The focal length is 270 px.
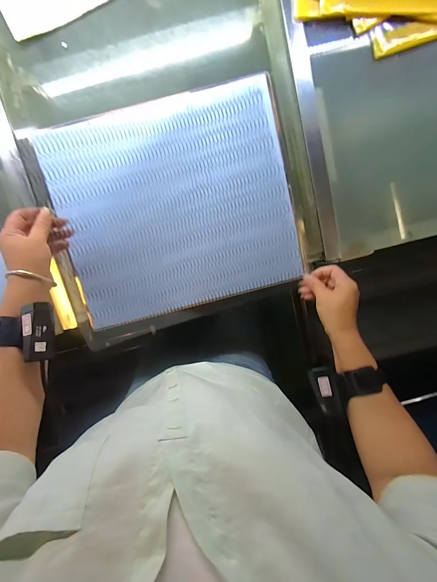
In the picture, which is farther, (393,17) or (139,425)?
(393,17)

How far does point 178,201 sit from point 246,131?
16.1 cm

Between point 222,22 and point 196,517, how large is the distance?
650 millimetres

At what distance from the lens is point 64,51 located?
0.440m

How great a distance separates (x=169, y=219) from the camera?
482 millimetres

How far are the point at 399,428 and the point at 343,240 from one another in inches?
12.34

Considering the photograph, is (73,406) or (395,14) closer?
(395,14)

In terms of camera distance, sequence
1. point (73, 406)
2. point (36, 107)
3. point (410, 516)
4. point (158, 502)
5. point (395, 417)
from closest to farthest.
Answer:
point (158, 502), point (410, 516), point (395, 417), point (36, 107), point (73, 406)

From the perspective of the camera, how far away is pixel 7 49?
0.431 m

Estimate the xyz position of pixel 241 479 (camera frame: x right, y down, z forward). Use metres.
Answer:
(0.018, 0.146, 0.203)

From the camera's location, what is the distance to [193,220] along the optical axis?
48.6 centimetres

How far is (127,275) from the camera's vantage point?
0.477 meters

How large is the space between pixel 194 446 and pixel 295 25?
0.631m

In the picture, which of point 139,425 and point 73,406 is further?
point 73,406

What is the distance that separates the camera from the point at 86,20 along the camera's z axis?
435 millimetres

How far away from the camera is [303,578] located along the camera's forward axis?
0.149 meters

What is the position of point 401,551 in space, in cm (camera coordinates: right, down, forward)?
(11.6, 16.6, 16.7)

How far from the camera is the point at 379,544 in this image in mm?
169

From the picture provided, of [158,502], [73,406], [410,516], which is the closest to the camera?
[158,502]

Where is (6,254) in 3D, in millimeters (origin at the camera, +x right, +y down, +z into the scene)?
(-291, -50, 364)

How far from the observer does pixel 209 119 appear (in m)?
0.458

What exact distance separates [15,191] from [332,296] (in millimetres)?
562

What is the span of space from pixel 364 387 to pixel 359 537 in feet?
0.792
